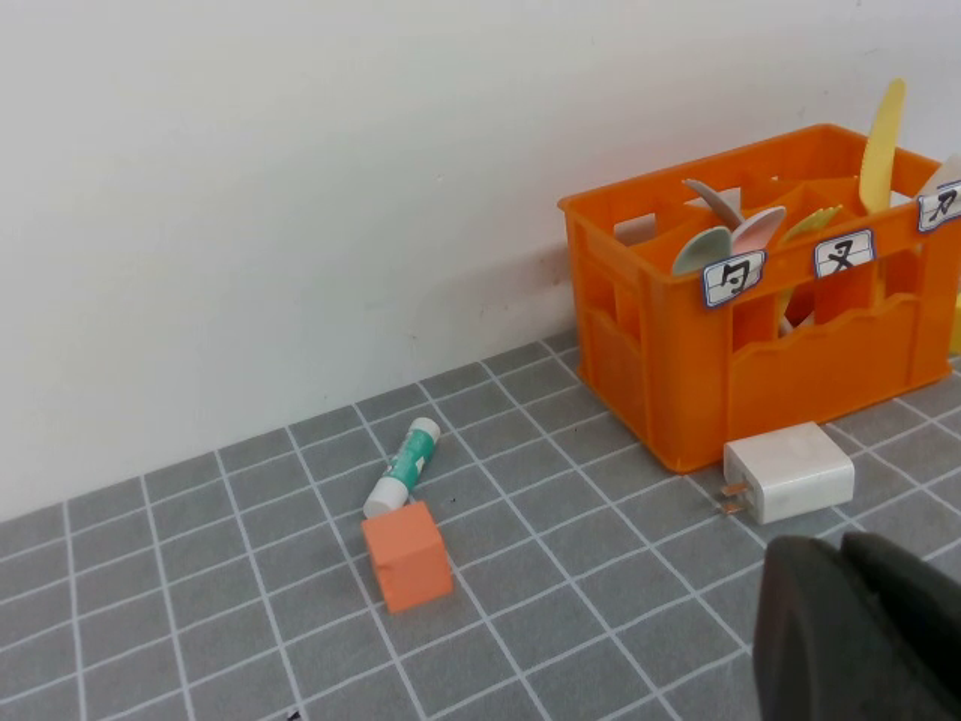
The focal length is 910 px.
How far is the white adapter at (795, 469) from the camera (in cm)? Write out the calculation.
Actual size ≈ 6.6 cm
Edges: (724, 488), (846, 457)
Size in the image = sqrt((846 - 724)^2 + (488 - 457)^2) = 126 px
Distance = focal length * actual size / size in the image = 910 * 6.6 / 126 = 47.7 cm
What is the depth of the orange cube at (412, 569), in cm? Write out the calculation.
Actual size ≈ 4.9 cm
Edges: (392, 512), (424, 601)
Size in the image = sqrt((424 - 392)^2 + (601 - 512)^2) = 95 px
Distance = focal length * actual size / size in the image = 910 * 4.9 / 95 = 46.9 cm
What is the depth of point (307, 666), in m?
0.45
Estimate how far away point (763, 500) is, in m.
0.48
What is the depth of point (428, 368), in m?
0.67
